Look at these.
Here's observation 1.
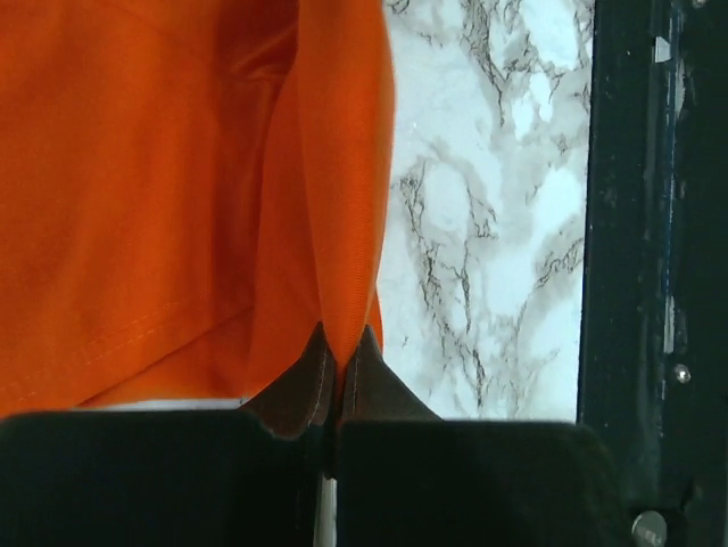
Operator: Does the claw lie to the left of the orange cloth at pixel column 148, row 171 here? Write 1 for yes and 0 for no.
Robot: 0
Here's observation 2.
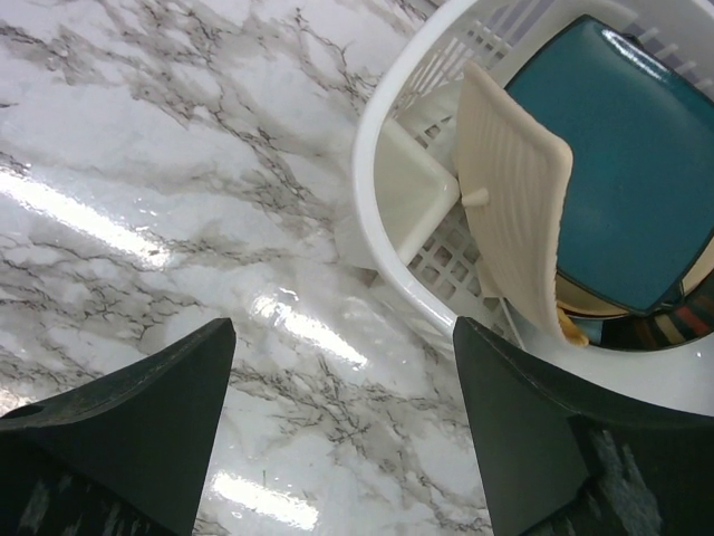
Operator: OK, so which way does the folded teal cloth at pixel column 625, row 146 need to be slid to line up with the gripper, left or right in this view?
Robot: left
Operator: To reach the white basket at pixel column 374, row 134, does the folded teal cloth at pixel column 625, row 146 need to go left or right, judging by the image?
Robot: left
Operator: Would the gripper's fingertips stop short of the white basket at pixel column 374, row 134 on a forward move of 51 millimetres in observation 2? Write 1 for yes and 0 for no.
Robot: 1
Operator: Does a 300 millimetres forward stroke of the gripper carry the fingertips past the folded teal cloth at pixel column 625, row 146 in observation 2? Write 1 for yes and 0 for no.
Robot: 1
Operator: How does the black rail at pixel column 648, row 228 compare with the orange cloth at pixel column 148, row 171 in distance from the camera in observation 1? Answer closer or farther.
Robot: farther
